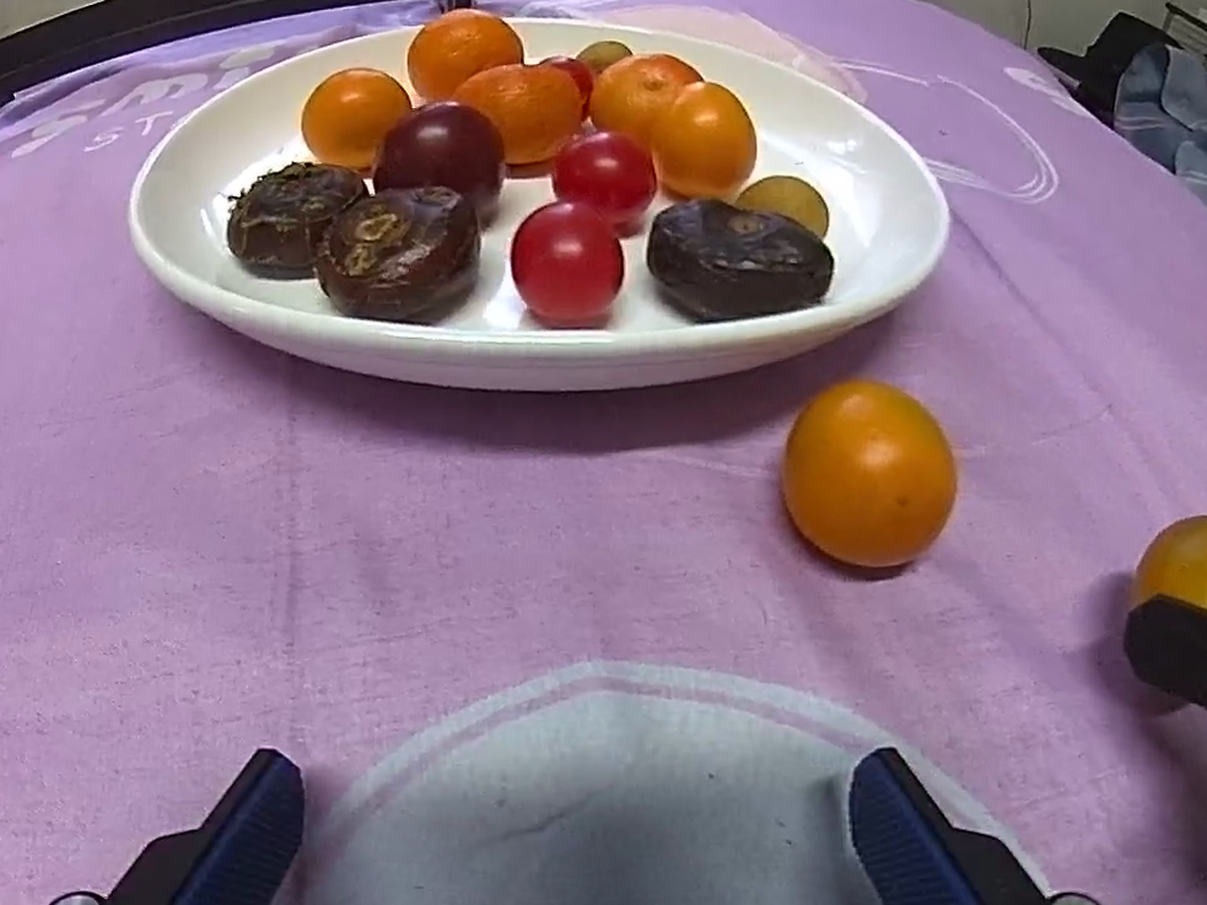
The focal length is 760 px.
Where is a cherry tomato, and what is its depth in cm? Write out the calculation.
Position in the image: (569, 263)
Edges: (511, 264), (624, 264)
Span in the image = 624 - 511 = 113 px
Actual span ≈ 2.7 cm
Distance = focal length × actual span / span in the image = 760 × 2.7 / 113 = 18.2 cm
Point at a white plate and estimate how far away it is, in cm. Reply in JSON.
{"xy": [889, 213], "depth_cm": 21.0}
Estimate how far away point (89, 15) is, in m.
0.285
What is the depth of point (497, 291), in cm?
19.0
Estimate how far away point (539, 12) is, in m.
0.364
